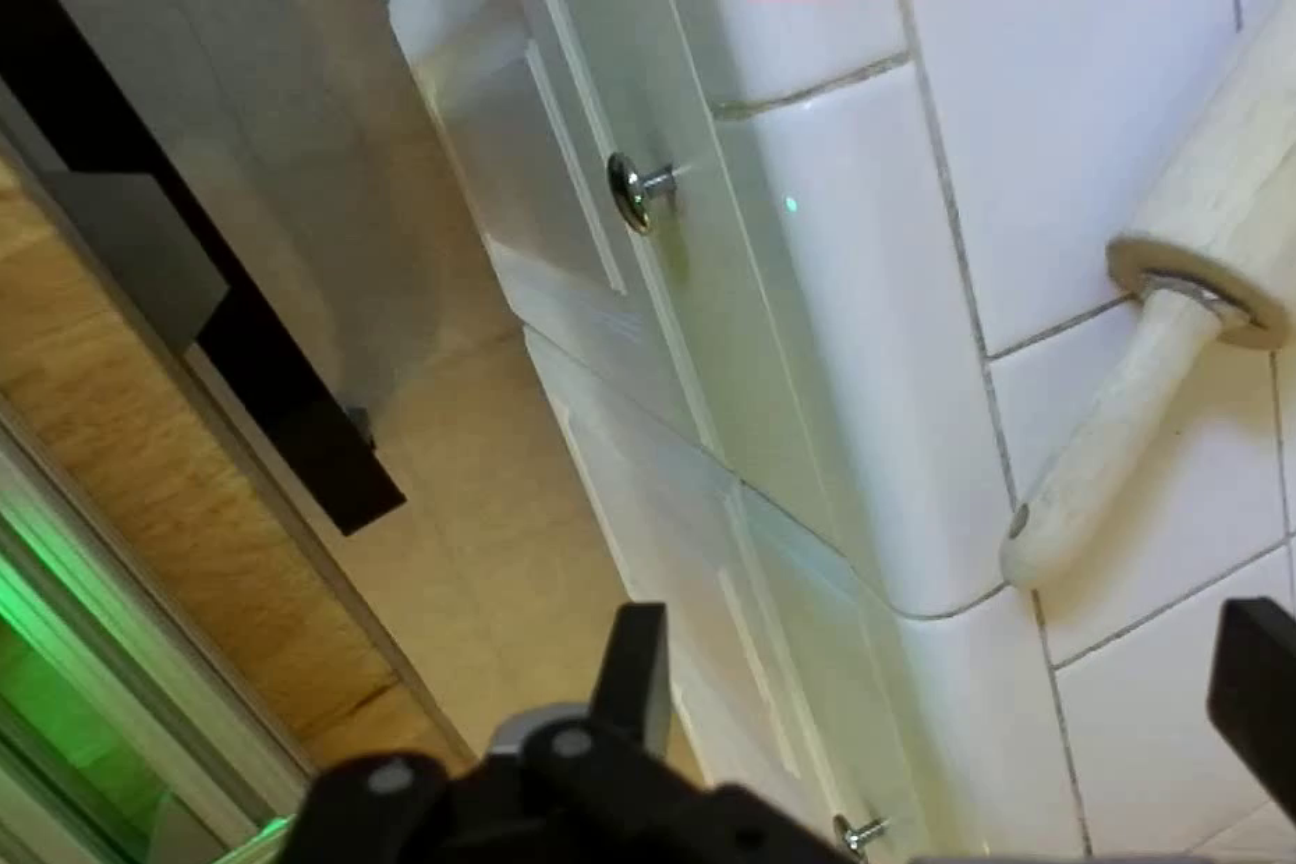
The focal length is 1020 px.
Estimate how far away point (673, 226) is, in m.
0.402
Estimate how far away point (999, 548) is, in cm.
31.4
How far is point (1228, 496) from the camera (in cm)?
34.6
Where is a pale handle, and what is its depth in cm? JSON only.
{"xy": [1065, 503], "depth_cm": 27.4}
